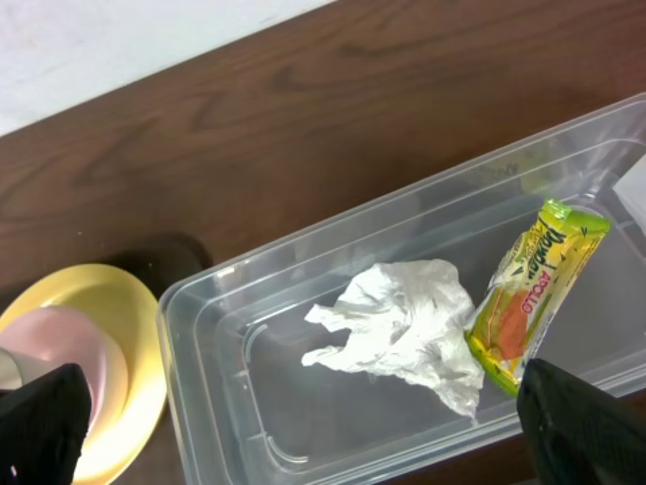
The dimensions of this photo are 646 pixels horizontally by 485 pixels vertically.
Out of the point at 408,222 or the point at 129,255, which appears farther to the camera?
the point at 129,255

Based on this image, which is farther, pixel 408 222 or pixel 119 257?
pixel 119 257

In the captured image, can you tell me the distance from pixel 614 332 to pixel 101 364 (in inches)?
13.67

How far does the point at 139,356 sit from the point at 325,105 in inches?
10.83

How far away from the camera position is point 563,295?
294 millimetres

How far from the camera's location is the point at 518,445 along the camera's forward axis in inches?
11.09

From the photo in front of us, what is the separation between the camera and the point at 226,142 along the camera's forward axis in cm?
41.8

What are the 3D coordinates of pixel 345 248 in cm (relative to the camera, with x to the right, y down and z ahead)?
(1.4, 0.4, 28.4)

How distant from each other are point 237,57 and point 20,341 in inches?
13.28

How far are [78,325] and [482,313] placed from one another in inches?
11.24

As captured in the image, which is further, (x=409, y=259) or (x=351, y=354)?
(x=409, y=259)

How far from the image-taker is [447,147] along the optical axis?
0.37 meters

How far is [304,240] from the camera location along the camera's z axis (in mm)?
257

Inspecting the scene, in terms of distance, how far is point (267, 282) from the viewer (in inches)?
11.51

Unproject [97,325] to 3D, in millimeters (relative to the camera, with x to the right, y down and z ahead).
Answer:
(-168, 62, 314)

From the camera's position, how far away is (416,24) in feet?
1.40

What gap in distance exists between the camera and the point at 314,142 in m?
0.40

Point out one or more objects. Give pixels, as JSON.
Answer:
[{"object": "clear tub", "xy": [272, 270]}]
